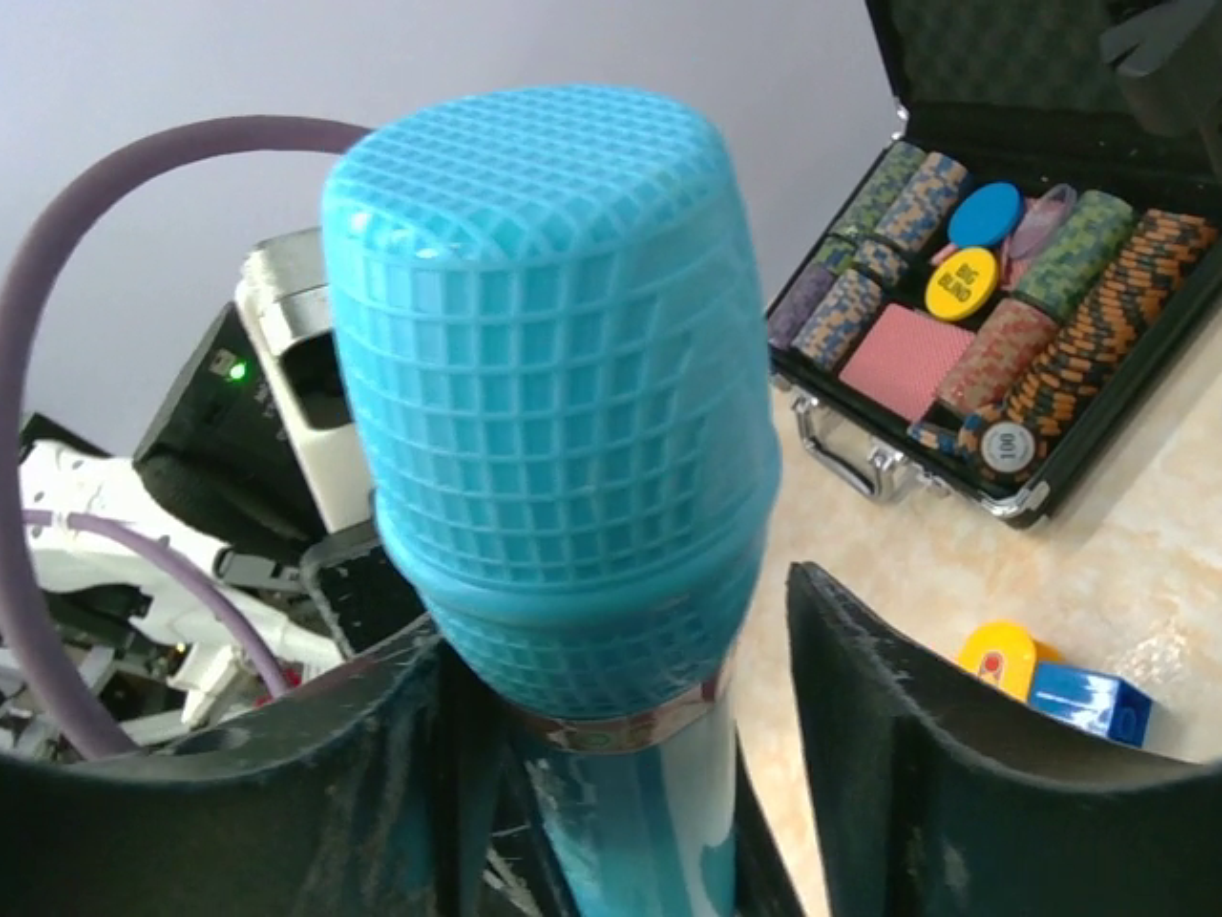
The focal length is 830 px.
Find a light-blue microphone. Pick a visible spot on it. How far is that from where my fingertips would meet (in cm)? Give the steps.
Where the fingertips would meet: pixel (654, 578), depth ≈ 14.9 cm
Light-blue microphone: pixel (548, 323), depth ≈ 6.9 cm
Forward = object depth − fingertip depth = 6.9 − 14.9 = -8.0 cm
Right of the fingertips ≈ -0.7 cm
Down from the fingertips ≈ -3.2 cm
Straight-line distance = √(forward² + right² + down²) = √((-8.0)² + (-0.7)² + (-3.2)²) = 8.6 cm
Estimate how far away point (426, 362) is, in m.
0.072
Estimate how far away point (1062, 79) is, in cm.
48.5
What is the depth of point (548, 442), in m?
0.075
